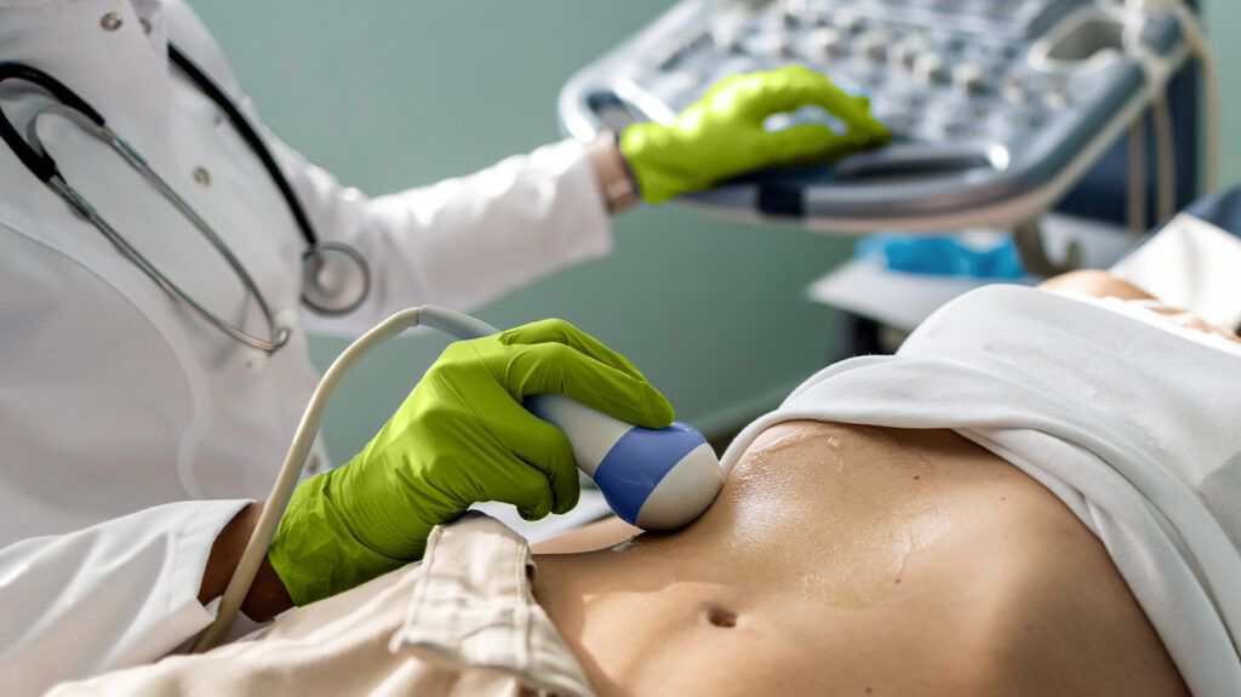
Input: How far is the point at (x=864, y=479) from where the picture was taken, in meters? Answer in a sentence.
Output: Relative to the camera, the point at (x=864, y=479) sits at a depth of 0.782 meters.
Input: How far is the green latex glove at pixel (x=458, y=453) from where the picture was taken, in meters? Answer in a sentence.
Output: Relative to the camera, the green latex glove at pixel (x=458, y=453) sits at a depth of 0.753 meters.
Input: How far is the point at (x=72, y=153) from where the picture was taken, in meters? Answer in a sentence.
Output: Relative to the camera, the point at (x=72, y=153) sits at a depth of 0.883 meters.
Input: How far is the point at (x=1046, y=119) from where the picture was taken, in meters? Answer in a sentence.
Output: Relative to the camera, the point at (x=1046, y=119) sits at a depth of 1.110 meters.
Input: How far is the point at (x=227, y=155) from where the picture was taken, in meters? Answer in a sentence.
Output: Relative to the camera, the point at (x=227, y=155) sits at a depth of 1.000 meters.
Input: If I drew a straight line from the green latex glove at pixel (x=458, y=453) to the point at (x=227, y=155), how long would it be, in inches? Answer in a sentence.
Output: The direct distance between the green latex glove at pixel (x=458, y=453) and the point at (x=227, y=155) works out to 13.1 inches.
